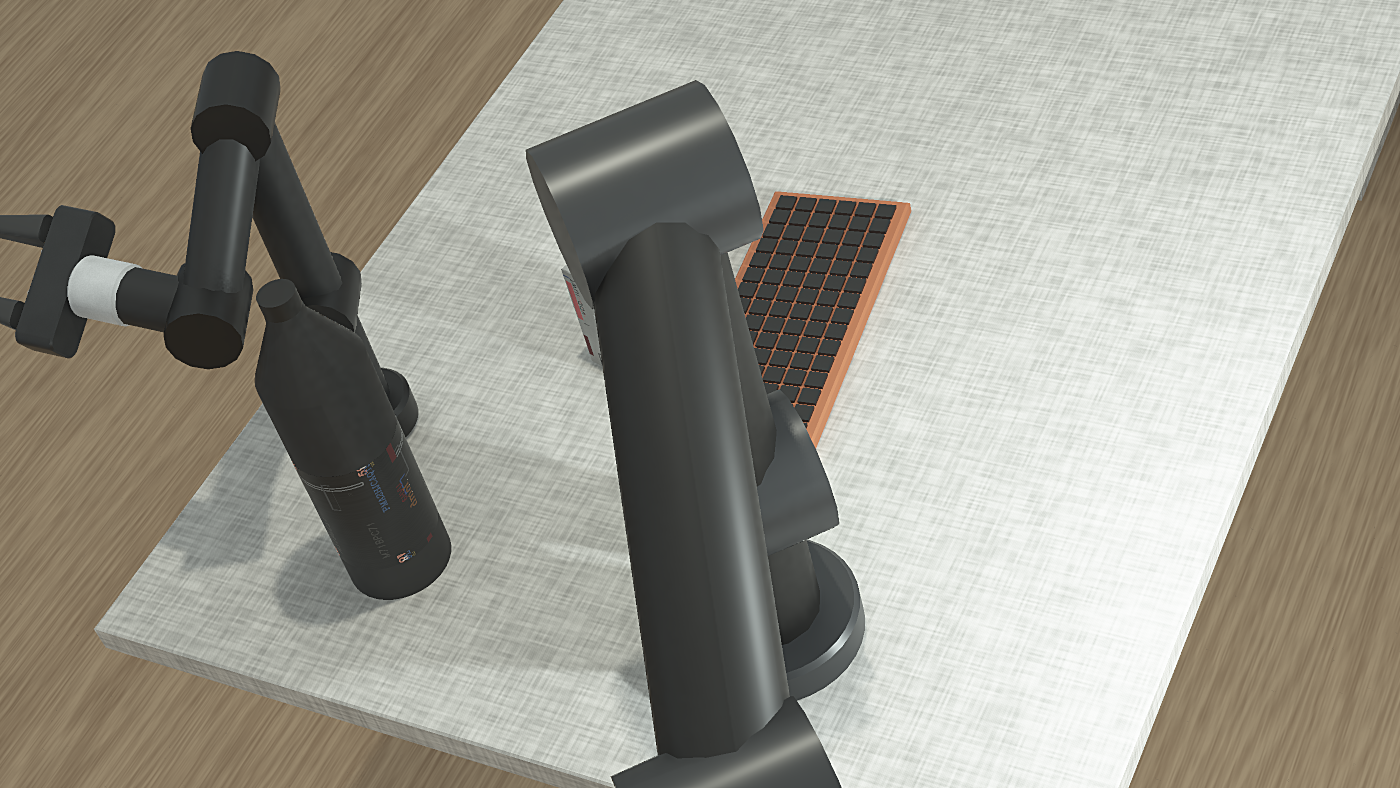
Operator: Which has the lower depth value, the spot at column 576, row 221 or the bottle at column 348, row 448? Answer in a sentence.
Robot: In this photo, of the spot at column 576, row 221 and the bottle at column 348, row 448, the one closer to the camera is the spot at column 576, row 221.
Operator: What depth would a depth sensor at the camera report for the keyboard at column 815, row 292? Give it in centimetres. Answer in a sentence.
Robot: Seen from the camera, the keyboard at column 815, row 292 lies at a depth of 195 cm.
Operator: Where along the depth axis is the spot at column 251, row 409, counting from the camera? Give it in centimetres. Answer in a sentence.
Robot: Seen from the camera, the spot at column 251, row 409 lies at a depth of 325 cm.
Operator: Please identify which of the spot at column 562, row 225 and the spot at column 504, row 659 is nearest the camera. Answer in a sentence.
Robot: Between the spot at column 504, row 659 and the spot at column 562, row 225, the nearer to the camera turns out to be the spot at column 562, row 225.
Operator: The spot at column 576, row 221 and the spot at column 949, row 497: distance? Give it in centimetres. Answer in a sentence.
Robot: The vector from the spot at column 576, row 221 to the spot at column 949, row 497 has a length of 54 cm.
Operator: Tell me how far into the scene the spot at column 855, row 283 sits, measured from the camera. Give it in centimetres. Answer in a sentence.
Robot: The spot at column 855, row 283 appears at a camera distance of 194 cm.
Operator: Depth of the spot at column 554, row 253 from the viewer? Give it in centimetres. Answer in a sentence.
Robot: The spot at column 554, row 253 sits 208 cm from the camera.
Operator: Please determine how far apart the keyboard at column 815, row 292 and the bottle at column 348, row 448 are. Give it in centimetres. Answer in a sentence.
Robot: The straight-line distance between the keyboard at column 815, row 292 and the bottle at column 348, row 448 is 46 cm.
